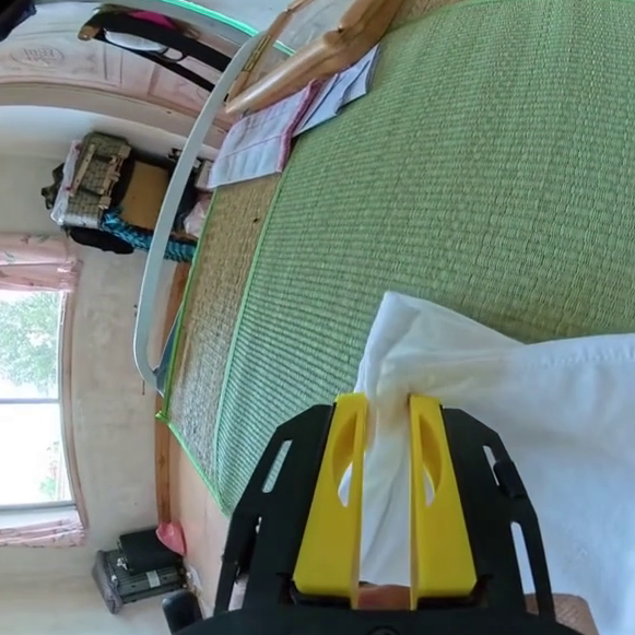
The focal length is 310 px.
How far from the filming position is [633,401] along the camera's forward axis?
0.112 m

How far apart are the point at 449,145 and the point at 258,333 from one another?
1.169ft

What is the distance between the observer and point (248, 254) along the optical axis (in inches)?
22.31

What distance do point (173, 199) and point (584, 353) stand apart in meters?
0.959

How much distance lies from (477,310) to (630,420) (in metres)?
0.139

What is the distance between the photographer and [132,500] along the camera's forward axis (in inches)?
123.27

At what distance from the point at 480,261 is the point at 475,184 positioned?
0.265 ft

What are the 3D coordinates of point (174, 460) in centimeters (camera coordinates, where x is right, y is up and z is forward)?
(-173.2, -150.9, 316.2)

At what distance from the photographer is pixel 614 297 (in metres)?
0.143

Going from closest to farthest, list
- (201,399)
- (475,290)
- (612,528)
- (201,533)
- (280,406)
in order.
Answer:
(612,528) → (475,290) → (280,406) → (201,399) → (201,533)

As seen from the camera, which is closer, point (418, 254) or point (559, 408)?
point (559, 408)

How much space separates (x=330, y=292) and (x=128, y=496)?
4224mm

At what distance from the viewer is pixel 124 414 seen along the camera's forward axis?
9.839 ft

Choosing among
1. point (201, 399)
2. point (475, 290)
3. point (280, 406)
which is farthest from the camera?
point (201, 399)

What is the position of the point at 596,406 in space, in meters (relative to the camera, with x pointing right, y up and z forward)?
(0.166, -0.043, 0.128)

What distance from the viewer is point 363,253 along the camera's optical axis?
1.113 ft

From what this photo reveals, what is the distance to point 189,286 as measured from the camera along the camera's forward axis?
0.802 metres

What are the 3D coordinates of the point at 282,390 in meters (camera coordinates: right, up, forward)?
(-0.048, -0.094, 0.398)

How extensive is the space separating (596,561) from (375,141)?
18.86 inches

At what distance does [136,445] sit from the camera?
3116 mm

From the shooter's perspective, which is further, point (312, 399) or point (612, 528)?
point (312, 399)

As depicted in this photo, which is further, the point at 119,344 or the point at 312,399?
the point at 119,344

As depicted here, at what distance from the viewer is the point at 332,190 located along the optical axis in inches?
16.17
